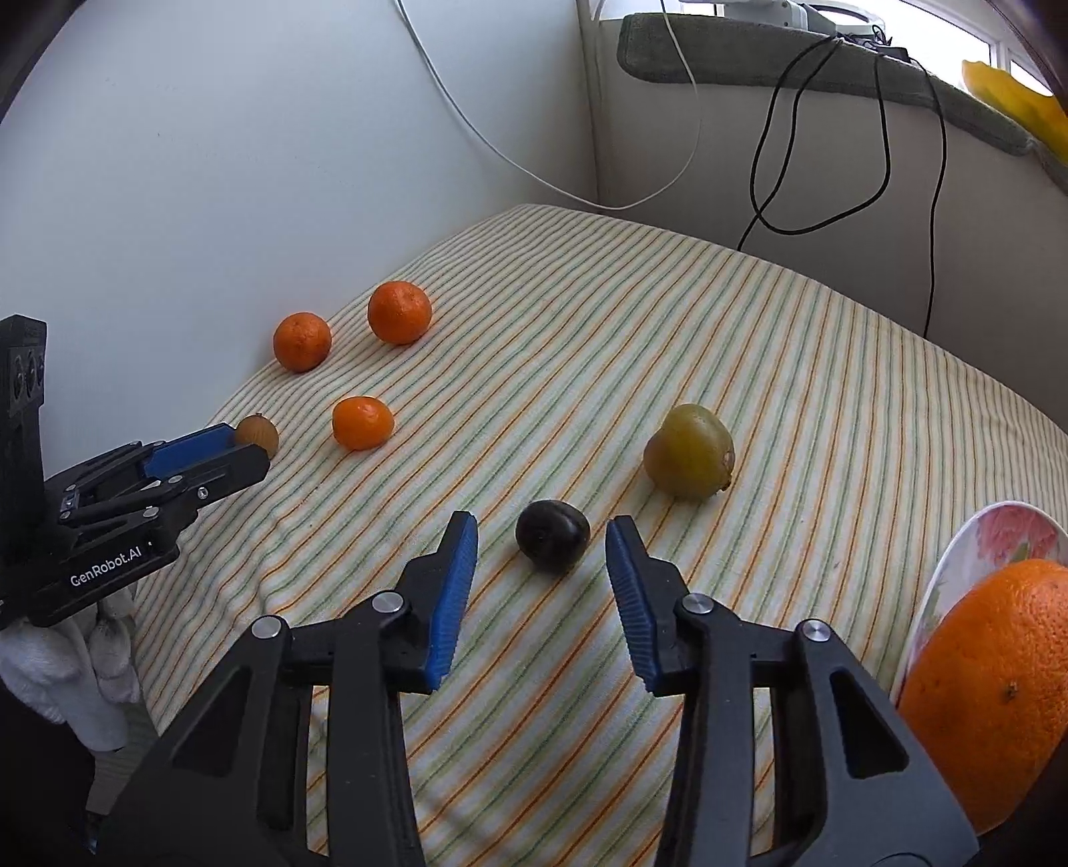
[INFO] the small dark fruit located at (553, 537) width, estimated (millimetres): 25
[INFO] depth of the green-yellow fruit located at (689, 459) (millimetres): 132
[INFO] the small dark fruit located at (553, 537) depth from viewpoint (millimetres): 127
